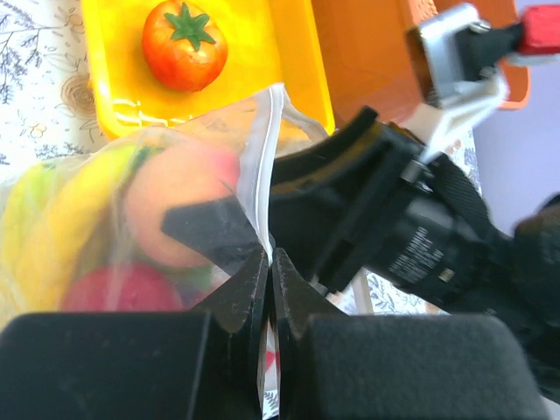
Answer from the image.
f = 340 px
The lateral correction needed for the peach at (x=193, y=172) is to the left.
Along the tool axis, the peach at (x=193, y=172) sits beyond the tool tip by 4.4cm.
